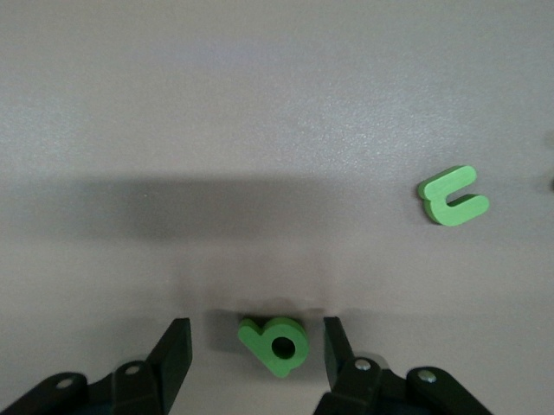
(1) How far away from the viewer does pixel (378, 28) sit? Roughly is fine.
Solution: 15 cm
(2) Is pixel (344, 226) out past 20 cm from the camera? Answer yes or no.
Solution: No
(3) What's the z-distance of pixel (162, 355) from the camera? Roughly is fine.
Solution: 12 cm
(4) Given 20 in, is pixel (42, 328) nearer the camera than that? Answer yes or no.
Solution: Yes
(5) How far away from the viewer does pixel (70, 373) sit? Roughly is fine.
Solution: 11 cm
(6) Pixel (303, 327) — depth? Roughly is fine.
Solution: 16 cm
